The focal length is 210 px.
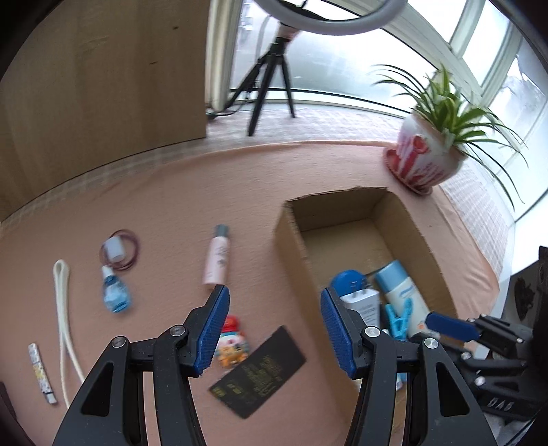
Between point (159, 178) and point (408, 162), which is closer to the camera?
point (159, 178)

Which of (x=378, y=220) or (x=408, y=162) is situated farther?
(x=408, y=162)

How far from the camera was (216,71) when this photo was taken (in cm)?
34.5

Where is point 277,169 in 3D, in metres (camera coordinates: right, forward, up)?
(0.006, 0.326, 0.097)

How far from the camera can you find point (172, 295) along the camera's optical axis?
7.99 inches

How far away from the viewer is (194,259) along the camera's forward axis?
22.9cm

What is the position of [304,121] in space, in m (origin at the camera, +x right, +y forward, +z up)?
(0.072, 0.448, 0.256)

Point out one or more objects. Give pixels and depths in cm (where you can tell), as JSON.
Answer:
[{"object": "dark red hair band", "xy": [131, 254]}, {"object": "small clear blue bottle", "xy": [115, 291]}, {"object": "black card", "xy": [259, 371], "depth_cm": 18.2}, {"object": "looped white cord", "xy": [63, 309]}, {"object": "thin patterned stick", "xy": [41, 372]}, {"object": "pink bottle", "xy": [216, 257], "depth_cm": 22.1}]

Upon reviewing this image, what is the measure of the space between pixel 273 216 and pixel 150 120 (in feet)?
0.801

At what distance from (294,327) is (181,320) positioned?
0.122 metres

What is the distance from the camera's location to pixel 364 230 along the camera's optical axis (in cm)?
30.1

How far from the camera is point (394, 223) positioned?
0.270m

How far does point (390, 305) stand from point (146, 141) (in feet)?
1.434

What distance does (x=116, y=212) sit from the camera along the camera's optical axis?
232 mm

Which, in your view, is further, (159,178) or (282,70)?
(282,70)

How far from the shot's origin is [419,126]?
0.991 feet

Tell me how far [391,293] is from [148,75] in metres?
0.439

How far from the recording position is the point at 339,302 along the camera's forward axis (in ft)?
0.312
